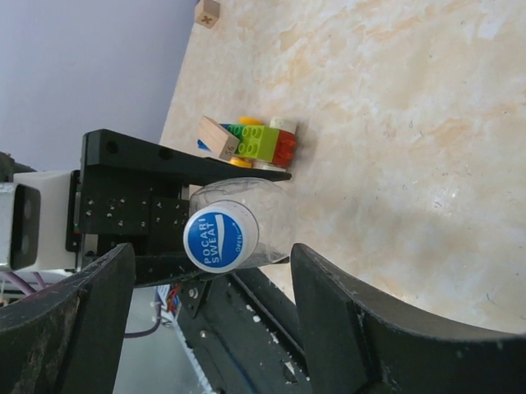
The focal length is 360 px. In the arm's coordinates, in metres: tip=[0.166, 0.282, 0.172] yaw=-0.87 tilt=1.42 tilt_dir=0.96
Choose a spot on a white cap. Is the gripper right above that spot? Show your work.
White cap: pixel (221, 230)
Where the gripper would land: (222, 249)
Error right in the image ≈ 0.001 m
Error up in the image ≈ 0.008 m
Image right, in the arm's axes = (cos(yaw), sin(yaw)) = (cos(-0.87), sin(-0.87)) = (0.645, -0.764)
Image up, in the arm's axes = (-sin(yaw), cos(yaw)) = (0.764, 0.645)
Move = error right × image right + error up × image up = 0.001 × (0.645, -0.764) + 0.008 × (0.764, 0.645) = (0.007, 0.004) m
New position = tip + move = (0.166, 0.282) + (0.007, 0.004) = (0.173, 0.286) m
Length of the move = √(0.007² + 0.004²) = 0.008 m
Lined up (within 0.02 m)? 0.008 < 0.02, so yes
